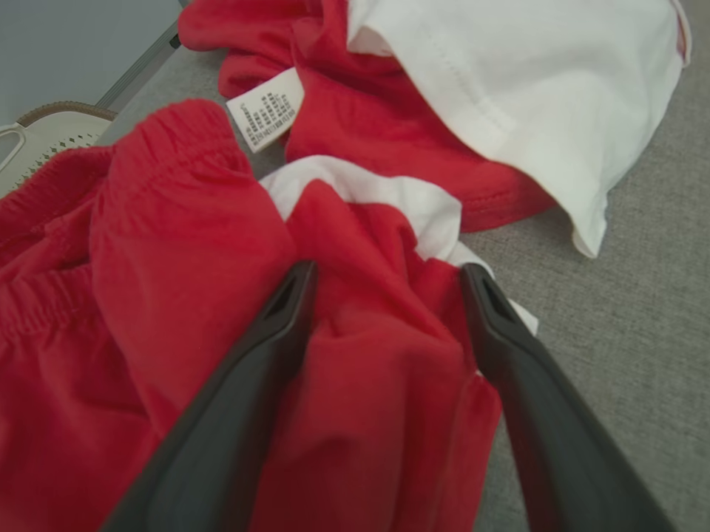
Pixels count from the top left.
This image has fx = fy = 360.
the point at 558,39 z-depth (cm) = 9.4
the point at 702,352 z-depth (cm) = 8.9
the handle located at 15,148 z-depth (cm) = 39.6
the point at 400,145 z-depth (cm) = 11.6
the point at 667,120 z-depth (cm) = 11.3
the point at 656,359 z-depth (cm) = 9.1
